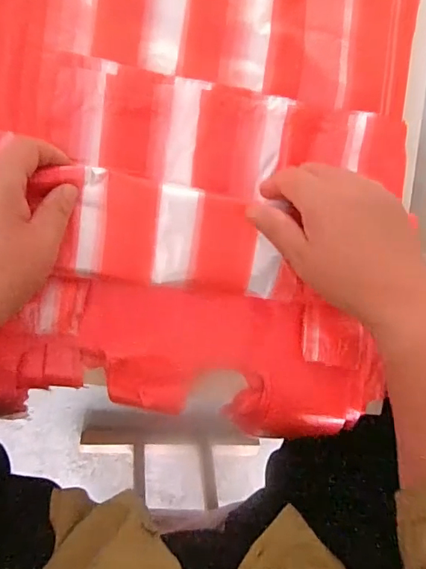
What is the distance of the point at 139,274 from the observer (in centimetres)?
37.5

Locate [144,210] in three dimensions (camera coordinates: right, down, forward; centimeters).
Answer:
(-5.7, -6.2, 36.6)

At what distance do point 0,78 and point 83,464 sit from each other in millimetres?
658

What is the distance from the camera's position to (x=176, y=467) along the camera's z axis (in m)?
0.870

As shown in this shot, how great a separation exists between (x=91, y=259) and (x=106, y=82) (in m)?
0.137

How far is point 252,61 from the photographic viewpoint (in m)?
0.378

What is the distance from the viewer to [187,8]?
0.363 m

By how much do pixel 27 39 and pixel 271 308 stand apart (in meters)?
0.296

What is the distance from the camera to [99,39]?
35.4cm

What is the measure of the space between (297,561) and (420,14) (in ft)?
1.651

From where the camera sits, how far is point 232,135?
35.9cm

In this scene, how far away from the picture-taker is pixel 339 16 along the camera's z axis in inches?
15.01

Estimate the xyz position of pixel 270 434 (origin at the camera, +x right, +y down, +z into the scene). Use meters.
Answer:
(0.053, 0.138, 0.421)

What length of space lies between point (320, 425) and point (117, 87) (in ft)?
1.109

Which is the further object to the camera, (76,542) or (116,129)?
(76,542)

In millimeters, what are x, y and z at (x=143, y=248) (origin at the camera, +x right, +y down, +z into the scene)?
(-59, -31, 373)

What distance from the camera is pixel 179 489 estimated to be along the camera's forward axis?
2.825 ft

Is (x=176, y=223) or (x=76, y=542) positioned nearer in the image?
(x=176, y=223)

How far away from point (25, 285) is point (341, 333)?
25.6 cm

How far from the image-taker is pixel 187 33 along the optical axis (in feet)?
1.199
